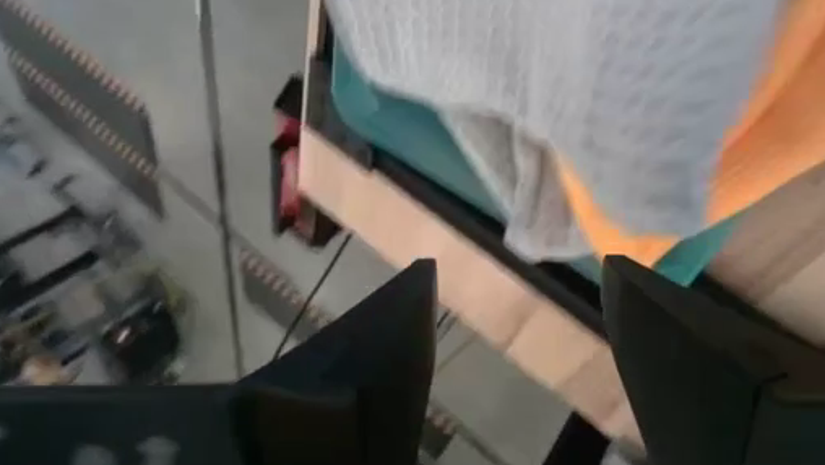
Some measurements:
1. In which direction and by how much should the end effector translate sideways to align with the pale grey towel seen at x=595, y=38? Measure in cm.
Right: 2.2 centimetres
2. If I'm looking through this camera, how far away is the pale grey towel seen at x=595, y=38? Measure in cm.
Roughly 13.4 centimetres
